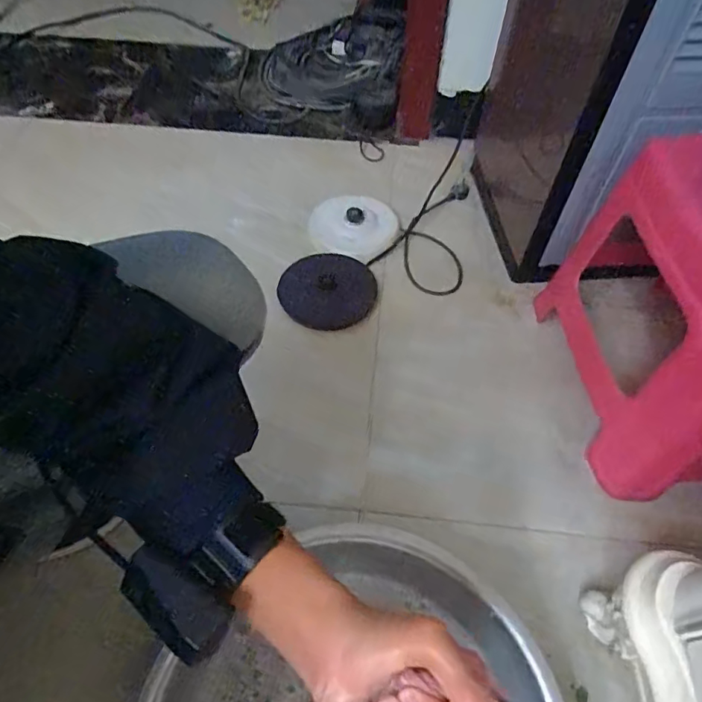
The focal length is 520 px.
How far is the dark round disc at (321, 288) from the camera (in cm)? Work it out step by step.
Opposite edges: (276, 292), (378, 292)
Actual size: about 16.9 cm
Apparent size = 378 - 276 = 102 px
Depth = focal length * actual size / apparent size = 520 * 16.9 / 102 = 86.2 cm
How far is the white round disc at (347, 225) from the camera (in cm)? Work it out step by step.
Opposite edges: (307, 229), (400, 229)
Actual size: about 16.9 cm
Apparent size = 400 - 307 = 93 px
Depth = focal length * actual size / apparent size = 520 * 16.9 / 93 = 94.5 cm
